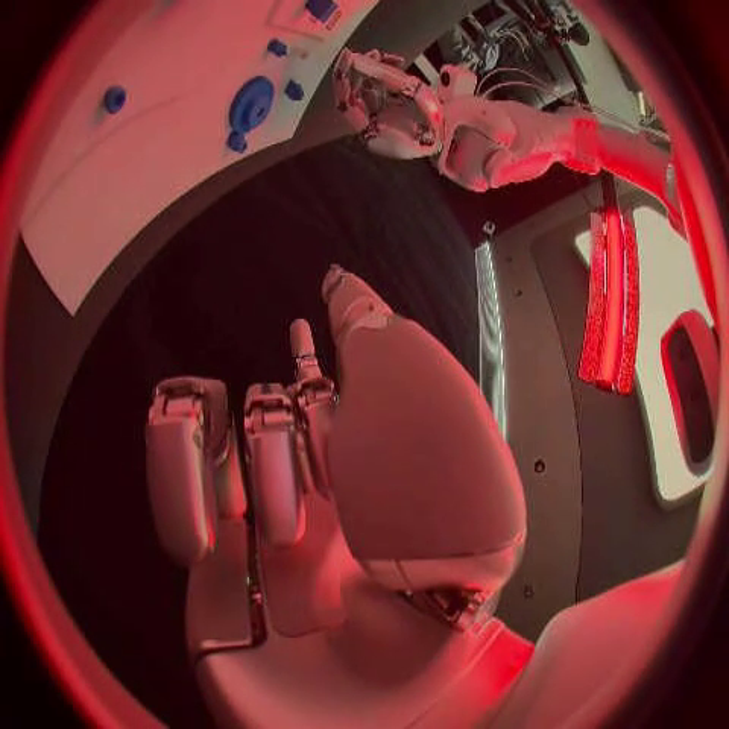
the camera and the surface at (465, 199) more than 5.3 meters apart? No
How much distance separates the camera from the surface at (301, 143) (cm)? 34.1
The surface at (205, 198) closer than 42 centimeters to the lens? Yes
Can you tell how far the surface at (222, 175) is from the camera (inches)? 8.3
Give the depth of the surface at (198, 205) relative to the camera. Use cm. 20.1
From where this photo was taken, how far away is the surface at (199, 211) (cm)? 21.3
